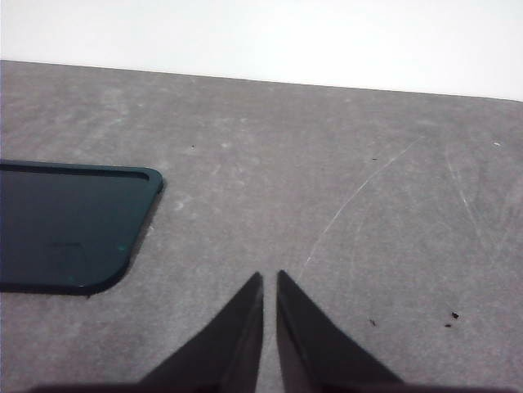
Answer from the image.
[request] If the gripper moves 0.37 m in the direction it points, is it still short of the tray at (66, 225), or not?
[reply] No
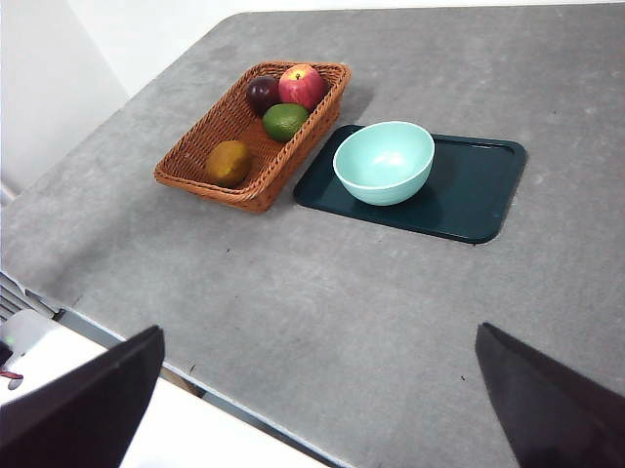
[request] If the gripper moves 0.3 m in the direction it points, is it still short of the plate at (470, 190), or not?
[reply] Yes
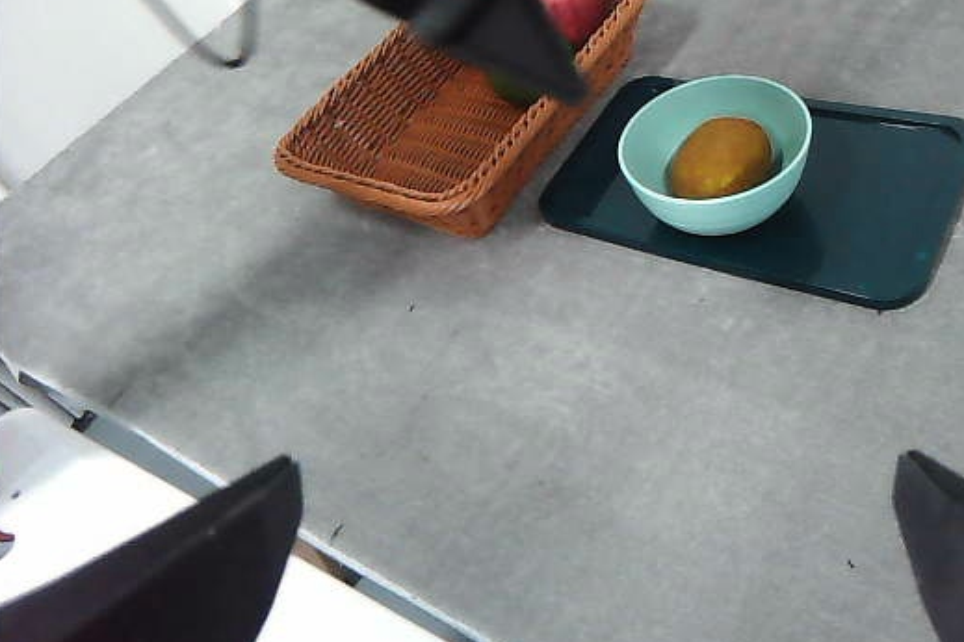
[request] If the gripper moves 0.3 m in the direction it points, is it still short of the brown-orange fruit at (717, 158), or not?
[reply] Yes
